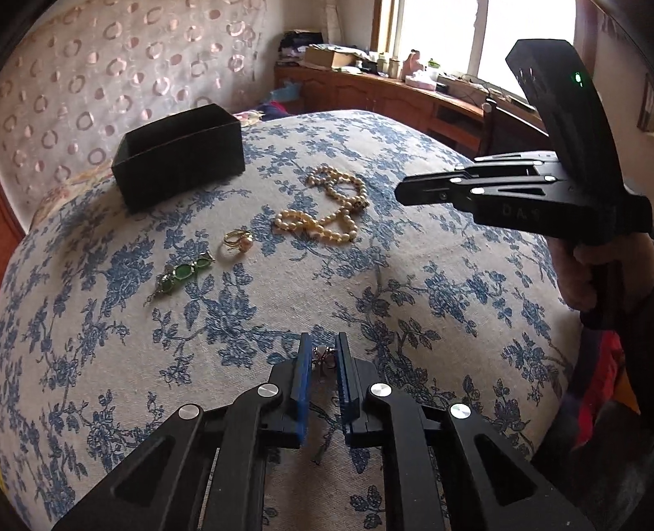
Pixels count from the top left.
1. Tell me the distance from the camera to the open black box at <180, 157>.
0.192 m
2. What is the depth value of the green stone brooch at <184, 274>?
0.150 m
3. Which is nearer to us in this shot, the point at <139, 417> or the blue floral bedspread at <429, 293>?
the point at <139, 417>
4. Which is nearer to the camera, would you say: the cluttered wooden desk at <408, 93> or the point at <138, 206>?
the point at <138, 206>
